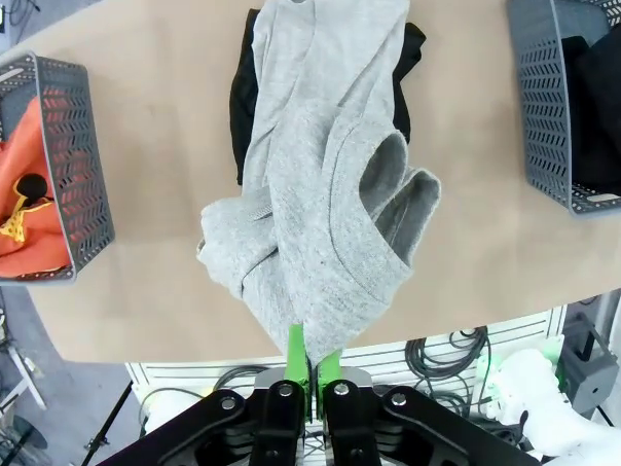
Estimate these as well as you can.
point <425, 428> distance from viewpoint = 0.087 m
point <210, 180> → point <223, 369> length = 0.473 m
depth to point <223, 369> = 0.772 m
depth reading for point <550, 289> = 0.531 m
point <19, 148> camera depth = 0.365 m
